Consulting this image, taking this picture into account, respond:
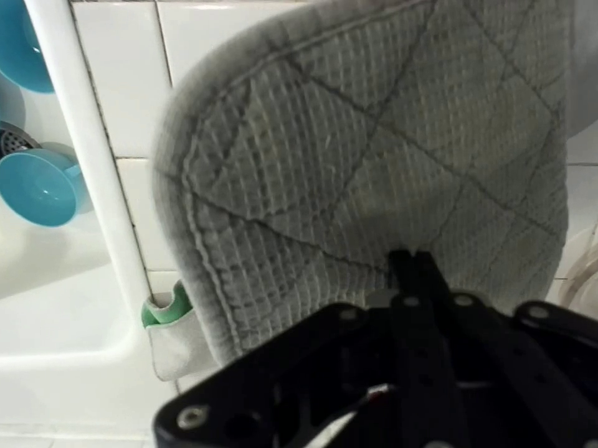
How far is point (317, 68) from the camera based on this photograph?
0.423ft

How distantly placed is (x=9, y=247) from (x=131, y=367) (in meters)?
0.315

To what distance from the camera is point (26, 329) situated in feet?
1.883

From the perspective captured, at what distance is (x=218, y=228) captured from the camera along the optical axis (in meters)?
0.136

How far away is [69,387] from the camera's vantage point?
0.540m

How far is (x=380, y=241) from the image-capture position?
0.162 metres

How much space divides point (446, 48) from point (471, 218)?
6.6 centimetres

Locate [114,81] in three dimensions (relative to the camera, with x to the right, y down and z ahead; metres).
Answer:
(-0.131, -0.103, 0.339)

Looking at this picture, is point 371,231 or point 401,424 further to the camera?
point 371,231

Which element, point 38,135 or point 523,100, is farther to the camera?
point 38,135

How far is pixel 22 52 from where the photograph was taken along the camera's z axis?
500mm

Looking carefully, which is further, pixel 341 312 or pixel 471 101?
pixel 471 101

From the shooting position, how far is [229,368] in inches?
3.94

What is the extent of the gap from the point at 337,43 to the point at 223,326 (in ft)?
0.311

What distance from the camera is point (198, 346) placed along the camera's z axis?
443mm

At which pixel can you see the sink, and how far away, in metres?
(87, 137), 0.364 metres

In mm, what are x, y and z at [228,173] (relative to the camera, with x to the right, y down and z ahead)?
(-20, -14, 130)

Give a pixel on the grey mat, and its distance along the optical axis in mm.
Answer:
(341, 149), 143 mm

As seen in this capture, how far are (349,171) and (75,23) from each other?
26.7 cm
